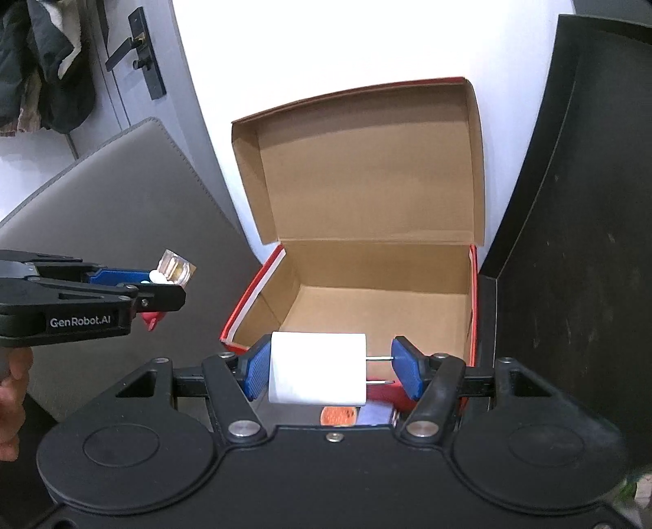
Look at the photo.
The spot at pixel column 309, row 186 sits 0.429 m from the camera.
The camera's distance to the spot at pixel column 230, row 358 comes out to 0.095 m.
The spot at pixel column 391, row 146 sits 0.356 m from the camera.
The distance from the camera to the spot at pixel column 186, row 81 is 0.407 m.
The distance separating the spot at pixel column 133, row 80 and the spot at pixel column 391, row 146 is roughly 0.557 m.
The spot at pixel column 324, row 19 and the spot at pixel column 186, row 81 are 0.271 m apart.
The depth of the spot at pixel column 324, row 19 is 0.292 m.
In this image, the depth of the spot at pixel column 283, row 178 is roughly 0.438 m.
